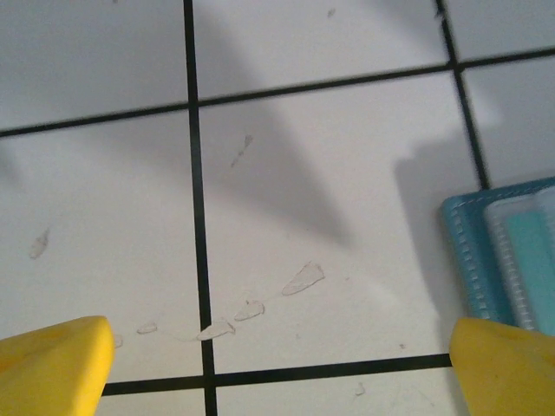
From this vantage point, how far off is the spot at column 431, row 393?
approximately 10.5 cm
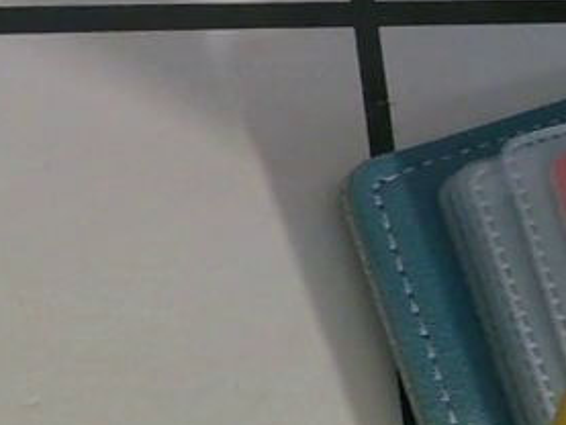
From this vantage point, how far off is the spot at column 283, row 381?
approximately 11.2 cm
